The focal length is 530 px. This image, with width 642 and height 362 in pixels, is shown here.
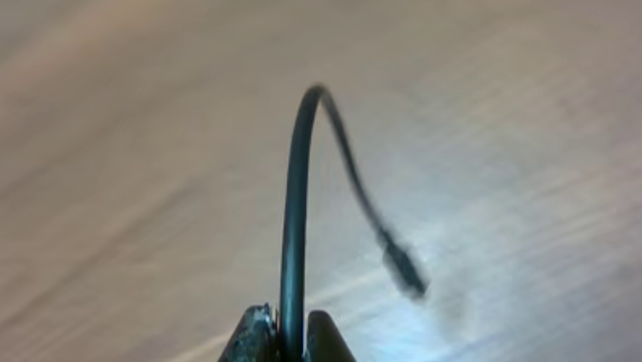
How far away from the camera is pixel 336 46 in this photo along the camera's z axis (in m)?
0.409

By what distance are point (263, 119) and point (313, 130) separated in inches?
1.73

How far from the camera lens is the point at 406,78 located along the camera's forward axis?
38.3 centimetres

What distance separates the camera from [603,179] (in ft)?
1.063

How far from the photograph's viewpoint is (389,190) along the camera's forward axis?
36.2 cm

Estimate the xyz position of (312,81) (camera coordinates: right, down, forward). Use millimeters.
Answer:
(-7, -77, 406)

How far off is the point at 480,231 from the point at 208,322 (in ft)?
0.641

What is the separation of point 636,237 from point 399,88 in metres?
0.174

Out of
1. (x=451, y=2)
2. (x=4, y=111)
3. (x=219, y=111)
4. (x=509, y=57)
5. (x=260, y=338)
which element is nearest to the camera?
(x=260, y=338)

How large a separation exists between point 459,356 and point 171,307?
7.96 inches

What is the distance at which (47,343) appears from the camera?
1.347ft

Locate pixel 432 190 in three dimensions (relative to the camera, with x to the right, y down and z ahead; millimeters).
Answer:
(73, 6, 353)

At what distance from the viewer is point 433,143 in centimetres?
36.2

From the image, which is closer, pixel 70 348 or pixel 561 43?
pixel 561 43

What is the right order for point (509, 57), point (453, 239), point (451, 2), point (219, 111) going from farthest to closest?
point (219, 111)
point (451, 2)
point (509, 57)
point (453, 239)

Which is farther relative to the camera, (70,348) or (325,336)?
(70,348)

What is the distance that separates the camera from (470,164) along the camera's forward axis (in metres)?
0.351

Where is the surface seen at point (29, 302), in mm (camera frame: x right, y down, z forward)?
(-238, 99, 426)

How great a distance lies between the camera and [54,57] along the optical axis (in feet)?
1.654

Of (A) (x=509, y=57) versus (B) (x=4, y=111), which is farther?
(B) (x=4, y=111)

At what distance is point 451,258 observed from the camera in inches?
13.29

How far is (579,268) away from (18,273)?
42.5 centimetres

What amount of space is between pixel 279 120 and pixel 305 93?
29mm
